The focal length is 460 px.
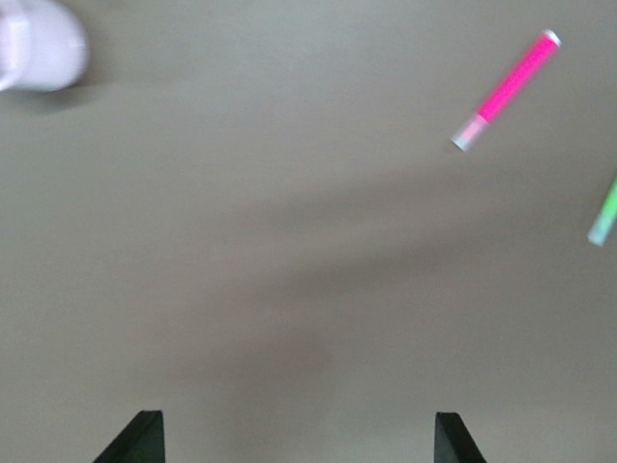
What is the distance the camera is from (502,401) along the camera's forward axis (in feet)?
1.810

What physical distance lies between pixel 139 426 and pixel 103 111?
0.403 meters

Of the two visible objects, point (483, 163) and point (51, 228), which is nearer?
point (483, 163)

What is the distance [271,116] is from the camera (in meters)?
0.462

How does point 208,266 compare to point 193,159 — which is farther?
point 208,266

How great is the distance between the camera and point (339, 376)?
549mm

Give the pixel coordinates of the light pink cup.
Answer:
(12, 45)

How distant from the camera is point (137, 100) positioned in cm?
46.2

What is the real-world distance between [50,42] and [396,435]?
56.1cm

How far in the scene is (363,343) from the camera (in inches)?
21.02

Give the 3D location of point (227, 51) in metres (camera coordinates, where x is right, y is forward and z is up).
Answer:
(-0.077, 0.445, 0.170)

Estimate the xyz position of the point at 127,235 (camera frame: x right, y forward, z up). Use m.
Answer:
(-0.194, 0.504, -0.005)

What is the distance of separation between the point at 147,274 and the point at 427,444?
406mm

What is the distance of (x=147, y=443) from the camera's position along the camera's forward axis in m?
0.137

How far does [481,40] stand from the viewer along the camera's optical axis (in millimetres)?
434

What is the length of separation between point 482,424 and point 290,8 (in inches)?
20.70

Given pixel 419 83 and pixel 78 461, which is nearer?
pixel 419 83

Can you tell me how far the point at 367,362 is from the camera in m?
0.542
